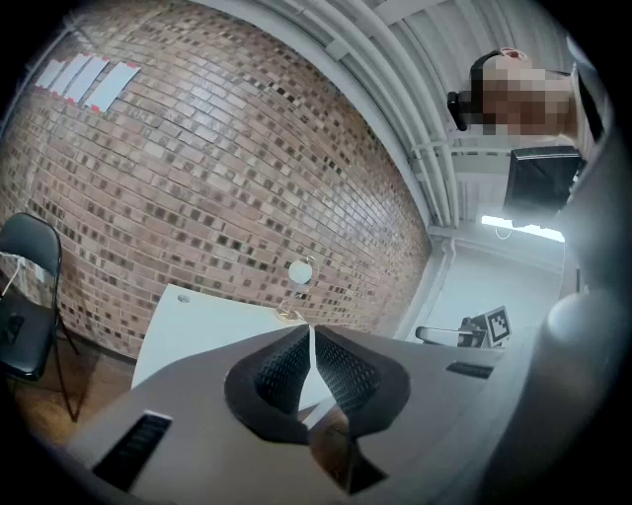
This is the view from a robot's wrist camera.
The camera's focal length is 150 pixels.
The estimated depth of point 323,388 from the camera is 46 centimeters.
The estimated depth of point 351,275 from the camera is 133 centimeters.
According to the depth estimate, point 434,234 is 239 centimeters from the camera.
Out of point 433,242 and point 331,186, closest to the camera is point 331,186.
